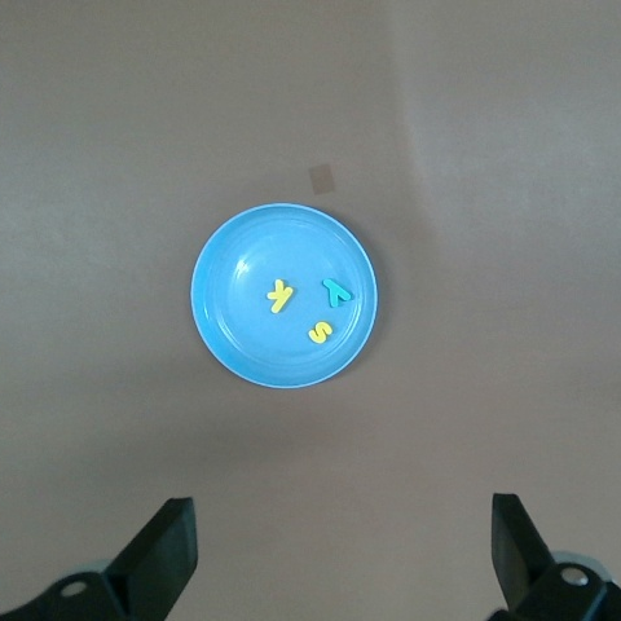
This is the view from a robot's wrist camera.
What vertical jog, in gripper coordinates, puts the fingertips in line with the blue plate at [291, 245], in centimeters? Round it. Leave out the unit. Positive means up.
11
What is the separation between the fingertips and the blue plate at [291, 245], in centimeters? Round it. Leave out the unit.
41
